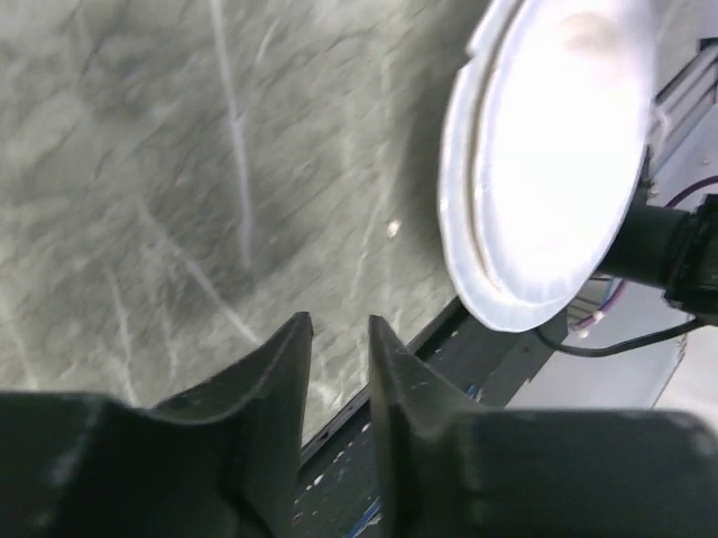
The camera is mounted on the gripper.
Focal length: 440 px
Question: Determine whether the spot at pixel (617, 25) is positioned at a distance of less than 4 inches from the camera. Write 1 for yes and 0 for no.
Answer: 0

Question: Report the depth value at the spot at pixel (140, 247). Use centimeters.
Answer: around 15.1 centimeters

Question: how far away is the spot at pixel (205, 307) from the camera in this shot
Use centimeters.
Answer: around 17.3 centimeters

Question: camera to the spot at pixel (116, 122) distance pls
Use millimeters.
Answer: around 136 millimeters

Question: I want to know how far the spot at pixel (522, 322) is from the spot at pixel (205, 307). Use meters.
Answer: around 0.177 meters

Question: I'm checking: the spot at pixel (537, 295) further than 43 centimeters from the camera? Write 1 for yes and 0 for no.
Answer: 0

